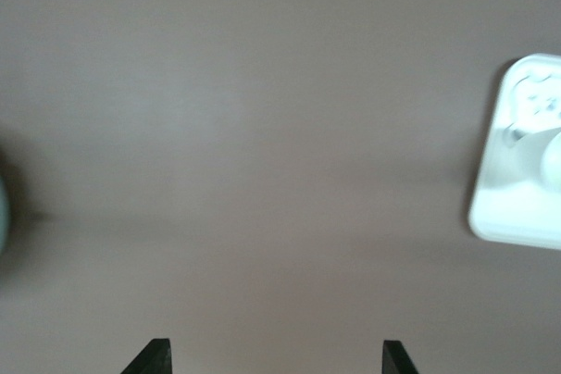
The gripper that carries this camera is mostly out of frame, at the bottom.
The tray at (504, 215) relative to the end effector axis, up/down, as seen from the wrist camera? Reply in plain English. 4.7 cm up in the wrist view.
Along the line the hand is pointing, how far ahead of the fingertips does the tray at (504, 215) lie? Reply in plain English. Still 29.0 cm.
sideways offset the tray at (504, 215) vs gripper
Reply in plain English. Maybe 26.9 cm right.
